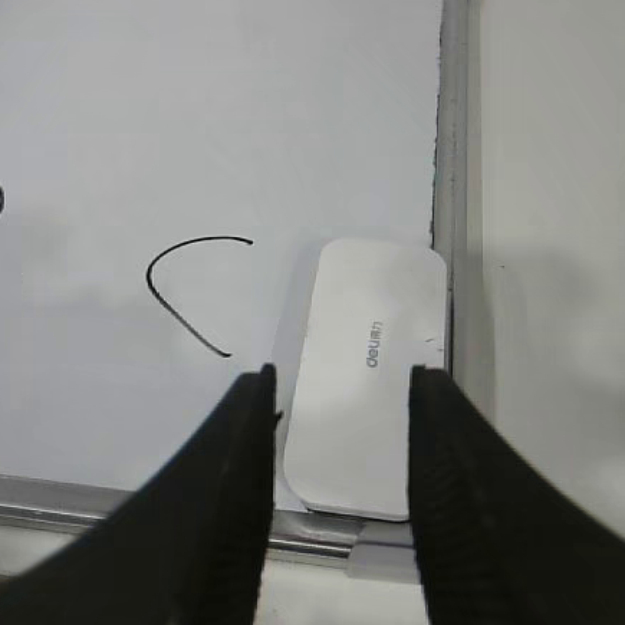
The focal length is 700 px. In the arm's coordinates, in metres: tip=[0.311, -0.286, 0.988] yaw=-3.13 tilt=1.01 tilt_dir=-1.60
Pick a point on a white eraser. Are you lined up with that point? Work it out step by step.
White eraser: pixel (365, 367)
Going straight down, the gripper lands at: (307, 598)
Error right in the picture ≈ 0.023 m
Error up in the picture ≈ 0.083 m
Picture right, in the arm's axes = (cos(yaw), sin(yaw)) = (cos(-3.13), sin(-3.13)) = (-1.000, -0.012)
Picture up, in the arm's axes = (-sin(yaw), cos(yaw)) = (0.012, -1.000)
Move = error right × picture right + error up × picture up = 0.023 × (-1.000, -0.012) + 0.083 × (0.012, -1.000) = (-0.022, -0.083) m
Target = tip + move = (0.311, -0.286) + (-0.022, -0.083) = (0.289, -0.369) m
Distance to move = √((-0.022)² + (-0.083)²) = 0.086 m
Lined up (within 0.02 m)? 0.086 ≥ 0.02, so no
